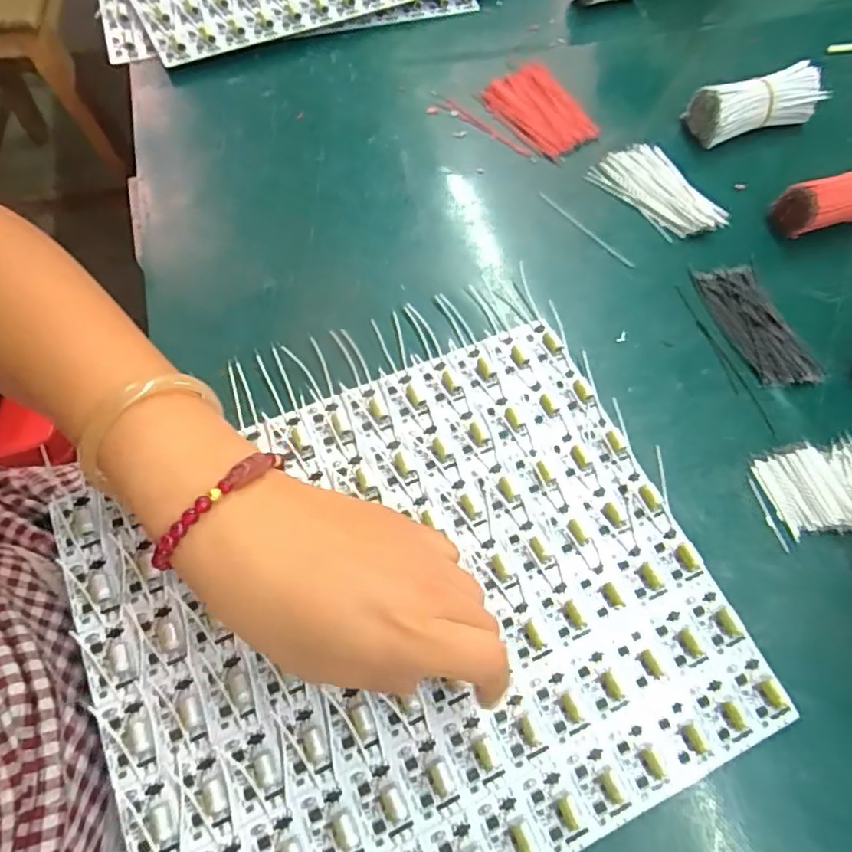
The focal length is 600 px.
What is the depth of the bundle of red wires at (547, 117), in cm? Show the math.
Opposite edges: (504, 75), (574, 150)
True size ≈ 7.5 cm
Size in the image = √((574 - 504)² + (150 - 75)²) = 103 px
Distance = focal length · true size / size in the image = 600 · 7.5 / 103 = 43.7 cm
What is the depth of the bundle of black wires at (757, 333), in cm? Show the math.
Opposite edges: (715, 269), (796, 385)
True size ≈ 8.7 cm
Size in the image = √((796 - 715)² + (385 - 269)²) = 141 px
Distance = focal length · true size / size in the image = 600 · 8.7 / 141 = 37.0 cm
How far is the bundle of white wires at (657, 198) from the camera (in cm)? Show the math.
Opposite edges: (609, 152), (715, 230)
True size ≈ 9.1 cm
Size in the image = √((715 - 609)² + (230 - 152)²) = 132 px
Distance = focal length · true size / size in the image = 600 · 9.1 / 132 = 41.4 cm
